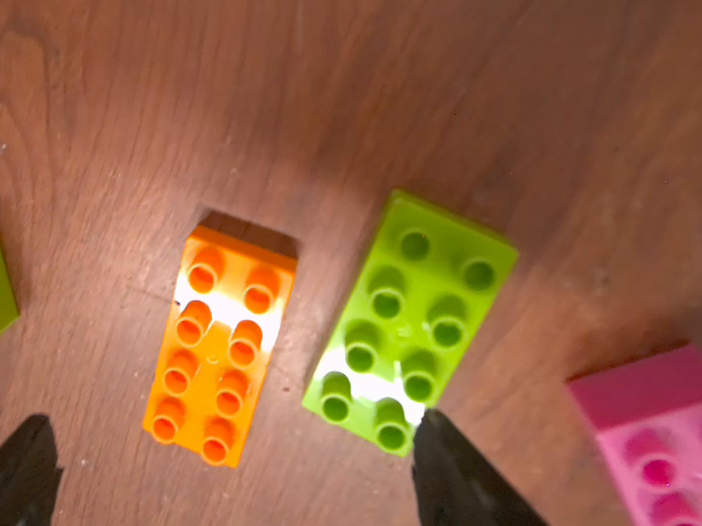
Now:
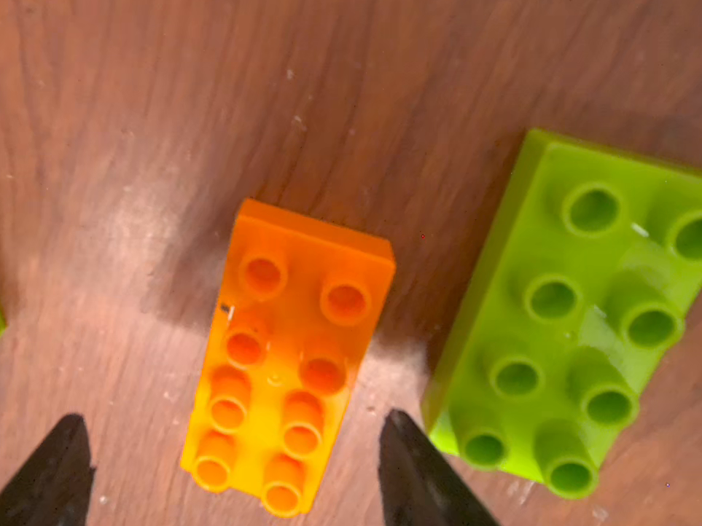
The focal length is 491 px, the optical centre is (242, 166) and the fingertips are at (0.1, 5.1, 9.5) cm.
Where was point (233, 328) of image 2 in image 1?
[182, 317]
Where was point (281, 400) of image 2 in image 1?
[215, 374]
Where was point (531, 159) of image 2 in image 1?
[385, 209]
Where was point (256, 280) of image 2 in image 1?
[197, 282]
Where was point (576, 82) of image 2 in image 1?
[415, 156]
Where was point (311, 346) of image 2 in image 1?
[235, 332]
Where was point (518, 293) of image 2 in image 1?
[366, 300]
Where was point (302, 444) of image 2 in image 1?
[228, 406]
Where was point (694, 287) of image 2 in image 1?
[483, 306]
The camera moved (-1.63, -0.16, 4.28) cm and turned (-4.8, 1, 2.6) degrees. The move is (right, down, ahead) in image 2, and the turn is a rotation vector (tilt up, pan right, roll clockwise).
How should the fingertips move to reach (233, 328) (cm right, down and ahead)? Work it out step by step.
Same point in image 1: (182, 317)
Lens distortion: small
Corrected for the turn = (182, 317) rotated by (4.8, -1, -2.6) degrees = (181, 276)
Parallax in x = 181 − 233 = -52 px
Pixels from centre = 181 − 242 = -61 px
Depth = (focal length × move right − pixels from centre × move ahead) / parallax = (491 × (-1.63) − (-61) × 4.28) / (-52) = (-800.33 − (-261.08)) / (-52) = -539.25 / (-52) = 10.4 cm
Right of the camera ≈ -0.2 cm
Down from the camera ≈ 3.2 cm
Offset = (right, down, depth) − fingertips = (-0.2, 3.2, 10.4) − (0.1, 5.1, 9.5) = (-0.3, -1.9, 0.9) cm
Between the fingers? no
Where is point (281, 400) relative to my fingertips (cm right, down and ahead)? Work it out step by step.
Same point in image 1: (215, 374)
Lens distortion: small
Corrected for the turn = (215, 374) rotated by (4.8, -1, -2.6) degrees = (216, 328)
Parallax in y = 328 − 400 = -72 px
Pixels from centre = 328 − 166 = 162 px
Depth = (focal length × move down − pixels from centre × move ahead) / parallax = (491 × (-0.16) − 162 × 4.28) / (-72) = (-78.56 − 693.36) / (-72) = -771.92 / (-72) = 10.7 cm
Right of the camera ≈ 0.8 cm
Down from the camera ≈ 4.8 cm
Offset = (right, down, depth) − fingertips = (0.8, 4.8, 10.7) − (0.1, 5.1, 9.5) = (0.7, -0.3, 1.2) cm
Between the fingers? maybe
